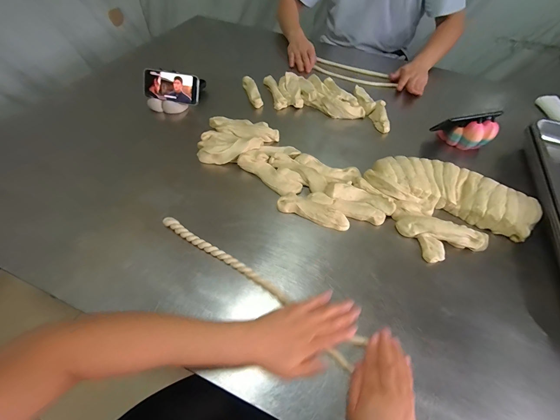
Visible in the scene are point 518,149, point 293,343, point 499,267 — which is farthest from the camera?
point 518,149

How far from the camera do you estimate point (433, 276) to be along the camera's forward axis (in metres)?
0.468

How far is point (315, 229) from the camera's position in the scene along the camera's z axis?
507 millimetres

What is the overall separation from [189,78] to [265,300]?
22.49 inches

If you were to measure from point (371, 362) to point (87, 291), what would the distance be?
1.452 feet

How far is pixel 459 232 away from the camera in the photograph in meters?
0.491

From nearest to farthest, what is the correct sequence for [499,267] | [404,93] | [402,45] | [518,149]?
[499,267] → [518,149] → [404,93] → [402,45]

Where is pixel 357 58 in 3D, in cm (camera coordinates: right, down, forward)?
(31.7, -61.6, 107.8)

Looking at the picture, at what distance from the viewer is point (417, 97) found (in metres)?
0.845

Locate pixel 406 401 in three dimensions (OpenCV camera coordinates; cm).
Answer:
(15.5, 23.5, 32.5)

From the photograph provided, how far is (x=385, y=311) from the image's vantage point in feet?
1.390

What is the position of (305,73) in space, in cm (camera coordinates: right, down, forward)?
(8.5, -45.8, 88.8)

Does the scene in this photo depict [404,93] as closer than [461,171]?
No

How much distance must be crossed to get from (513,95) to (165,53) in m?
1.617

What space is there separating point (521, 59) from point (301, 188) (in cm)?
145.5

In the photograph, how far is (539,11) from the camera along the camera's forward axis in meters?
1.133

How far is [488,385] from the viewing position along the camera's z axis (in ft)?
1.219

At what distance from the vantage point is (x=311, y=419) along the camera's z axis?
346mm

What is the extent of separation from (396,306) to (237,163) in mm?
414

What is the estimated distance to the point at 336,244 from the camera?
48.5 centimetres

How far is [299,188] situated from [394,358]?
33.7cm

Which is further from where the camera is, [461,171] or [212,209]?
[461,171]

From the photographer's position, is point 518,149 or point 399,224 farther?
point 518,149
